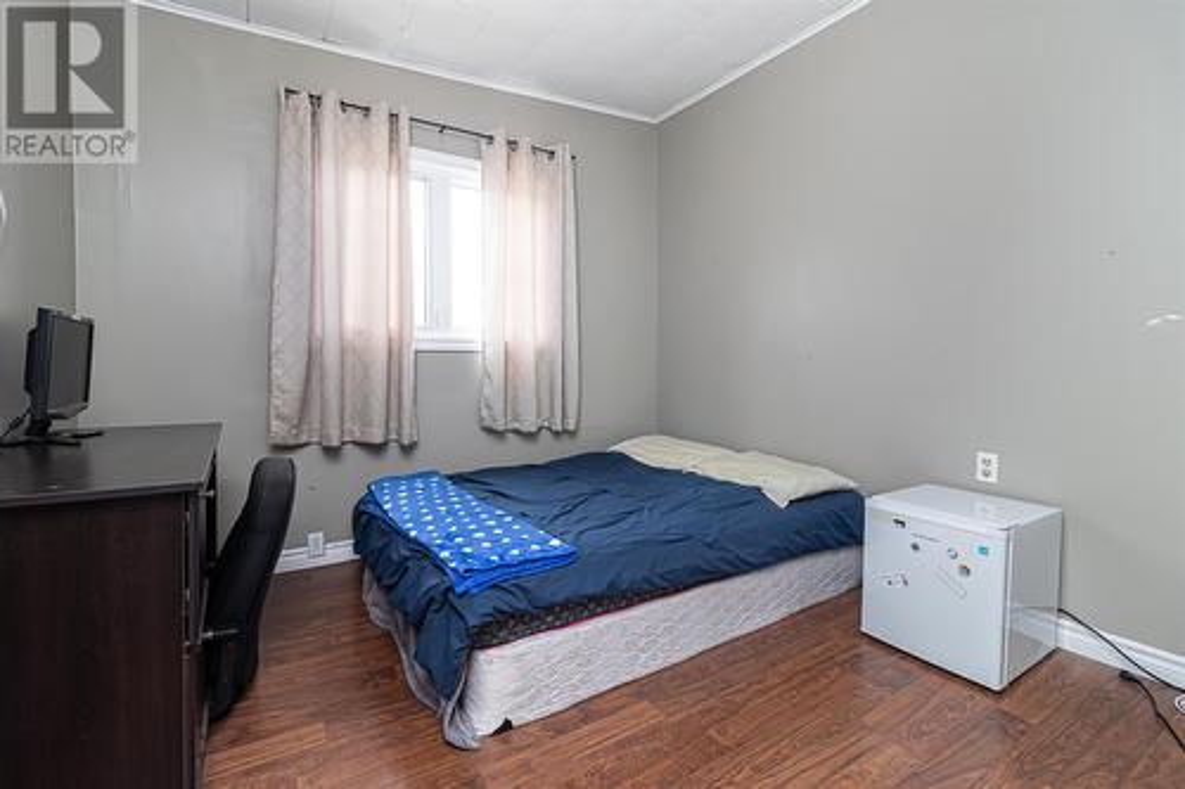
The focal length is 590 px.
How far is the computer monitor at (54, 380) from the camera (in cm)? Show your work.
Opposite edges: (59, 309), (51, 436)
True size ≈ 36.9 cm
Size in pixels = √((59 − 51)² + (436 − 309)²) = 127 px
Depth = focal length × true size / size in pixels = 590 × 36.9 / 127 = 171.4 cm
